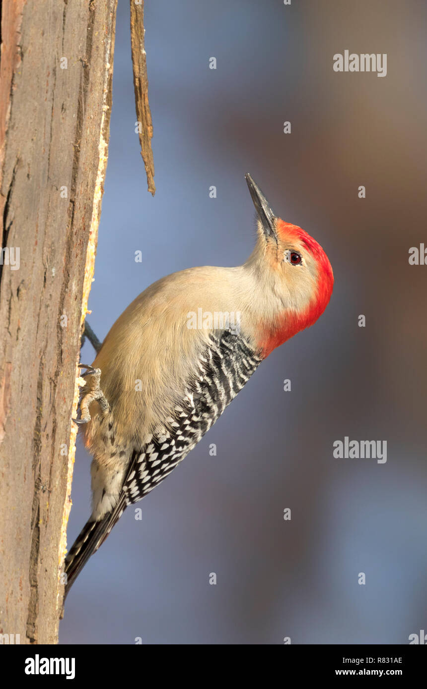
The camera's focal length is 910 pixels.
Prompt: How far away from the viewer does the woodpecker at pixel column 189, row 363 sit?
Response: 0.375 m

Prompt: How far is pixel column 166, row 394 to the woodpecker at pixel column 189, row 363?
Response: 0.016 m

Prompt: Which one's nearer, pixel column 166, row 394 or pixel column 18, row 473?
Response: pixel column 18, row 473

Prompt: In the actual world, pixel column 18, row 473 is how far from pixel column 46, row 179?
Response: 0.089 m

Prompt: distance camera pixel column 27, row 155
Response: 0.265 m

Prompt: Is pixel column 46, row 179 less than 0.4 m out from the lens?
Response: yes

